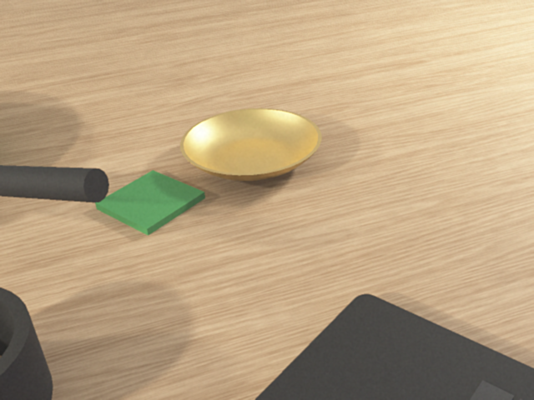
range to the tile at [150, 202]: 19.1 inches
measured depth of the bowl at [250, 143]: 22.0 inches
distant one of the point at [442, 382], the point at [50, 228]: The point at [50, 228]
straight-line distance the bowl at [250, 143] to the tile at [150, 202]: 4.6 inches
